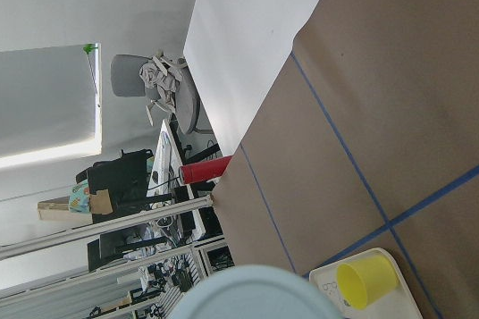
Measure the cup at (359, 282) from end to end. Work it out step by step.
Physical size: about 9.8 cm
Edge pixels: (341, 292), (392, 266)
Size in the image = sqrt((392 - 341)^2 + (292 - 266)^2) = 57 px
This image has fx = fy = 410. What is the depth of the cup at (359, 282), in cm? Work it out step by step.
Distance = focal length * physical size / size in the image = 410 * 9.8 / 57 = 70.5 cm
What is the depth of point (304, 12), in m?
1.014
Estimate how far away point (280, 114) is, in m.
0.989
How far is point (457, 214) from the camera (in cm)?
58.5
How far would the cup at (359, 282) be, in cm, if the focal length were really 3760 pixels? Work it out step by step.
Distance = focal length * physical size / size in the image = 3760 * 9.8 / 57 = 646.5 cm
